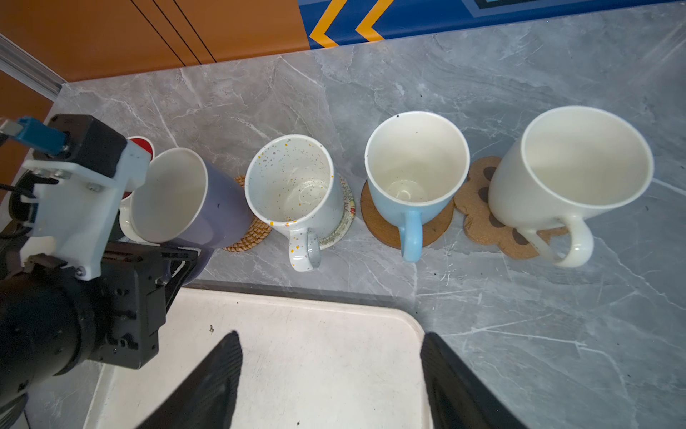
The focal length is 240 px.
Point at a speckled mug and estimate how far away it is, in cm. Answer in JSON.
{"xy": [293, 186], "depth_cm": 31.8}
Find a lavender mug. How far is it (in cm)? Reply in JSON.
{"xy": [207, 207], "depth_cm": 22.4}
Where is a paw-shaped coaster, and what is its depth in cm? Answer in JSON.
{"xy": [479, 207], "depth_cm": 28.0}
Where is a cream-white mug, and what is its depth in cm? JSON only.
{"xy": [572, 167], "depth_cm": 22.4}
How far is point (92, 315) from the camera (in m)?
0.143
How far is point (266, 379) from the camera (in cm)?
26.7
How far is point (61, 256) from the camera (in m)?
0.145
